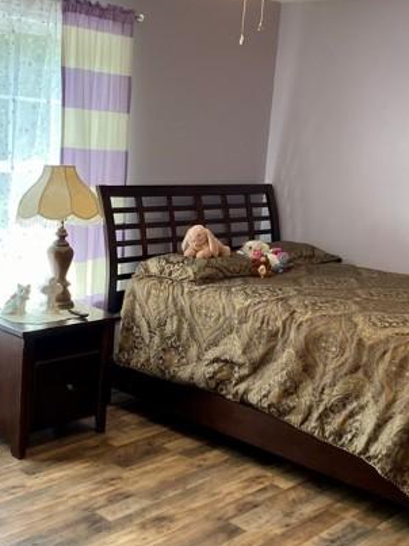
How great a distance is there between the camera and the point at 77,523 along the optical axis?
3.02 meters

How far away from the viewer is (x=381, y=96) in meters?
4.84

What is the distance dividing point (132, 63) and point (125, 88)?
0.18m

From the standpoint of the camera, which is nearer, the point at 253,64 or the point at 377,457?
the point at 377,457

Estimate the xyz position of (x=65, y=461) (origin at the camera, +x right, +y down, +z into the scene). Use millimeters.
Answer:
(-629, 850, 3542)

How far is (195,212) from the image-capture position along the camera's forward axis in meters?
4.73

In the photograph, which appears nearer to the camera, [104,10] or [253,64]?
[104,10]

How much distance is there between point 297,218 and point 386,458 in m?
2.46

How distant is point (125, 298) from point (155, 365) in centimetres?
41

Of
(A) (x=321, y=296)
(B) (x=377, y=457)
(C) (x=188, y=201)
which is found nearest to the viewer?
(B) (x=377, y=457)

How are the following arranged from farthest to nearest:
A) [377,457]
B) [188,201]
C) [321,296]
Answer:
[188,201] → [321,296] → [377,457]

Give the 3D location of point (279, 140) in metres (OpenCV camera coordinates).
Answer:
(0.51, -0.90, 5.30)

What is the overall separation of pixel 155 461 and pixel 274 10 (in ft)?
10.2

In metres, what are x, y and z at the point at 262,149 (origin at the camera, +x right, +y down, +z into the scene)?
(0.39, -0.84, 5.31)

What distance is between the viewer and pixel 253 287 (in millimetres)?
3936

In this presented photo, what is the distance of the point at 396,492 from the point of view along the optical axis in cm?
316

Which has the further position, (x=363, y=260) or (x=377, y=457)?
(x=363, y=260)

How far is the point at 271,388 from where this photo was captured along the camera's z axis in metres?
3.55

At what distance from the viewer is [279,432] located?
356cm

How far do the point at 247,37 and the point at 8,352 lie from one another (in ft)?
8.77

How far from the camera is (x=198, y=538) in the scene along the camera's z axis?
2.99m

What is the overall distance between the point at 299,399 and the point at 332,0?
108 inches

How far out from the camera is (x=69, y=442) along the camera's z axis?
375cm
